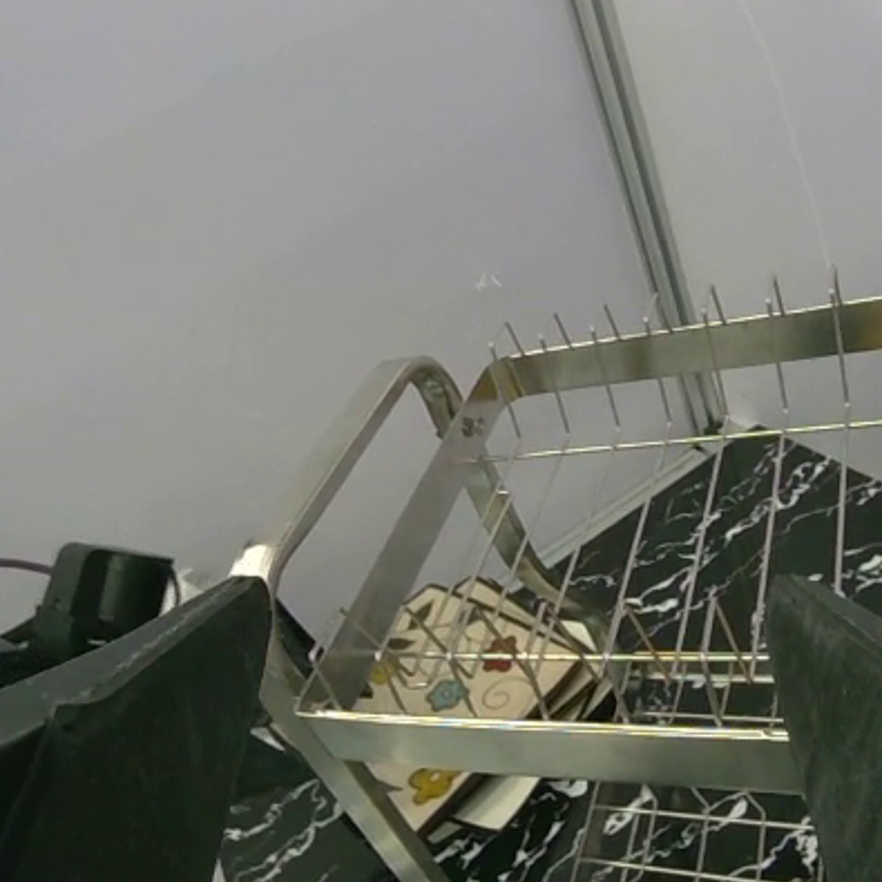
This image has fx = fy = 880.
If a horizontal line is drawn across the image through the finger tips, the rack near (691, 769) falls below it.
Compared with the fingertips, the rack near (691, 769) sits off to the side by 5 cm to the right.
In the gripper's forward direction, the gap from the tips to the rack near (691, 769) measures 3 cm.
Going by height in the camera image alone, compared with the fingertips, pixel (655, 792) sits lower.
